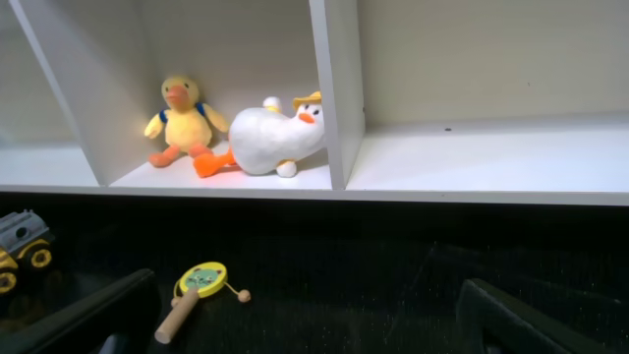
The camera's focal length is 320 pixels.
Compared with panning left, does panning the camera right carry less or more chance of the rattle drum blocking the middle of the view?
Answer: Less
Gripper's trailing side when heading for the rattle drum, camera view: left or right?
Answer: Right
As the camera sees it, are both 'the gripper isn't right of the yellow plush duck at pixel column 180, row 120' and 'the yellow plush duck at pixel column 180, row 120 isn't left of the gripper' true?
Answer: No
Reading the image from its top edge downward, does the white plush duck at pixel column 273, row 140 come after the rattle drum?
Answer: No
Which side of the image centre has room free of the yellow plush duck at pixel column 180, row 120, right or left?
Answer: Right
